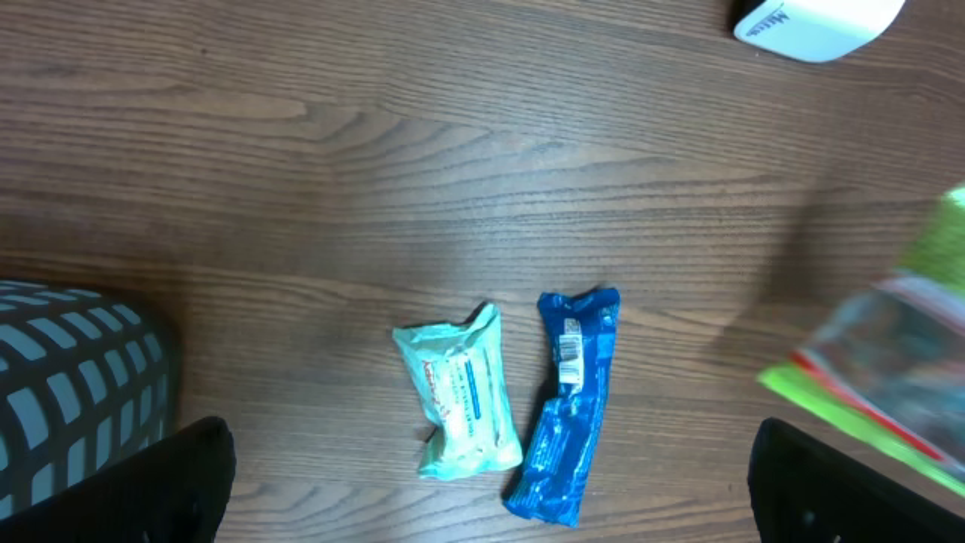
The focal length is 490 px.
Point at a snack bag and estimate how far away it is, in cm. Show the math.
Pixel: (450, 352)
Endpoints: (446, 325), (474, 474)
Span in pixels = sqrt((474 - 446)^2 + (474 - 325)^2) = 152 px
Real span: about 11.4 cm
Distance = focal length * real span / span in pixels = 490 * 11.4 / 152 = 36.8 cm
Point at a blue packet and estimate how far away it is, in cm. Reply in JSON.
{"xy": [578, 317], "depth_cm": 36.5}
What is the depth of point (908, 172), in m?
0.411
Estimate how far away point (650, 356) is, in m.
0.401
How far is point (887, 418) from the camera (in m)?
0.295
